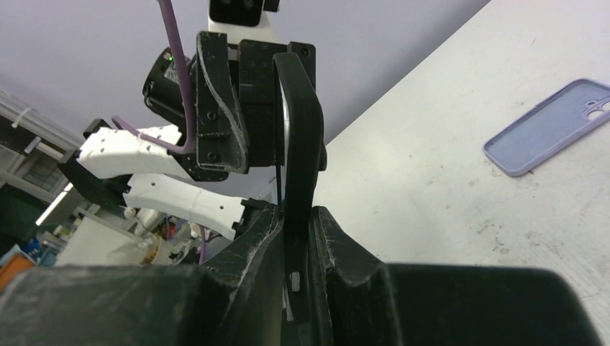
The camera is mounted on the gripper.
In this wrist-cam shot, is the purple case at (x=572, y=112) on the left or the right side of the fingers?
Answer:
right
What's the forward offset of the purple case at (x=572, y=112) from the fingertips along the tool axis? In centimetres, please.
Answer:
23.2
